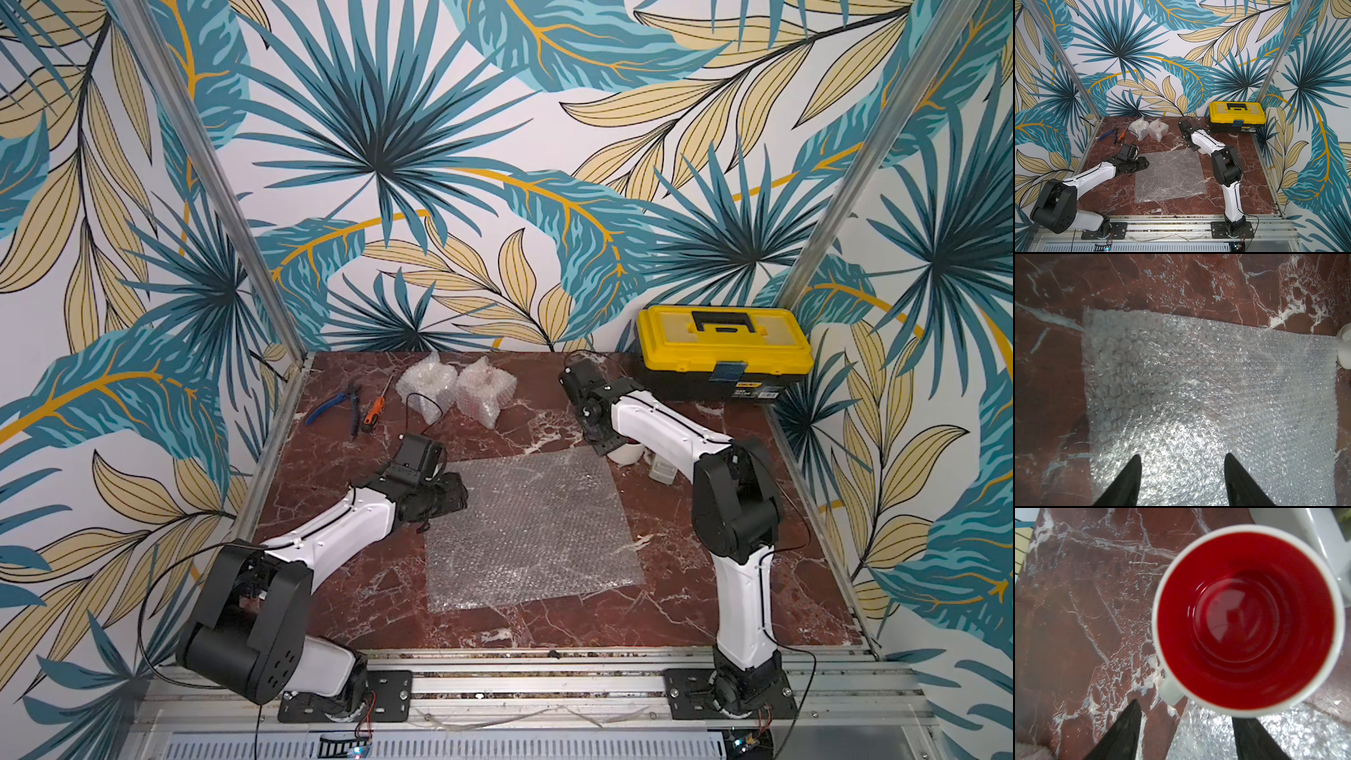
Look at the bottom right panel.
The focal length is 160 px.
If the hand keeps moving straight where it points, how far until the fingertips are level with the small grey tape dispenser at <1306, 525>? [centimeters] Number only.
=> 5.4
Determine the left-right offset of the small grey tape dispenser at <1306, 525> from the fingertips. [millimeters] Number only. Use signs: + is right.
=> 77
